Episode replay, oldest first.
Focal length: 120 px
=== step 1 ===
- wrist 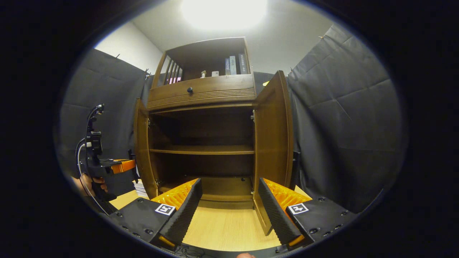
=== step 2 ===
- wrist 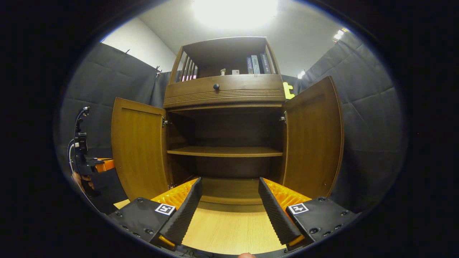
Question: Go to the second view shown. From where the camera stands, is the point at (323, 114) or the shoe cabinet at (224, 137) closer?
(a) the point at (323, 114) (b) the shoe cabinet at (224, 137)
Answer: a

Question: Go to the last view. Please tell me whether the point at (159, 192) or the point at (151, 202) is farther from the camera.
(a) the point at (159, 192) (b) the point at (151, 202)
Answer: a

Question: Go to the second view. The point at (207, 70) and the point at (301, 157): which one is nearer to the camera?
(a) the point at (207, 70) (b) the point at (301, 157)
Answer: b

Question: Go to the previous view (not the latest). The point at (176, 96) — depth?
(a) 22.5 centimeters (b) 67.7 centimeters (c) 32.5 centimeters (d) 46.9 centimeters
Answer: d

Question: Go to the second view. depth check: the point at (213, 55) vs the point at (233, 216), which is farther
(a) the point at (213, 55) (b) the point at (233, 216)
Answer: a

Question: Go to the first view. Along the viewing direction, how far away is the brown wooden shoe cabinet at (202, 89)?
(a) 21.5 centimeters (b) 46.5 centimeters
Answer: b

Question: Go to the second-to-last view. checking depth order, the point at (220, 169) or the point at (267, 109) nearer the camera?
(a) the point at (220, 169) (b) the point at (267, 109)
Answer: b

